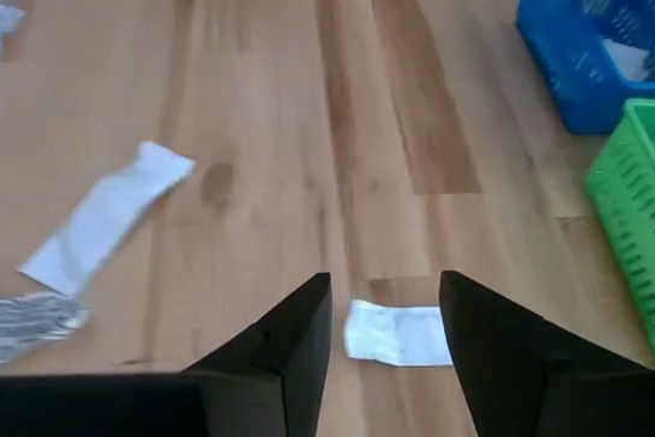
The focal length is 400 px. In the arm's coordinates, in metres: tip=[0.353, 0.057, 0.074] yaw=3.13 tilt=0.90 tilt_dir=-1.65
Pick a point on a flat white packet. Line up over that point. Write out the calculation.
Flat white packet: at (398, 334)
Where the gripper would land: (361, 351)
Offset right in the picture ≈ 0.018 m
Offset up in the picture ≈ 0.008 m
Picture right, in the arm's axes = (cos(yaw), sin(yaw)) = (cos(3.13), sin(3.13)) = (-1.000, 0.012)
Picture up, in the arm's axes = (-sin(yaw), cos(yaw)) = (-0.012, -1.000)
Move = offset right * picture right + offset up * picture up = 0.018 * (-1.000, 0.012) + 0.008 * (-0.012, -1.000) = (-0.018, -0.008) m
New position = tip + move = (0.353, 0.057) + (-0.018, -0.008) = (0.335, 0.049) m
Distance to move = sqrt((-0.018)^2 + (-0.008)^2) = 0.01970 m
Already lined up (within 0.02 m)? 0.01970 < 0.02, so yes
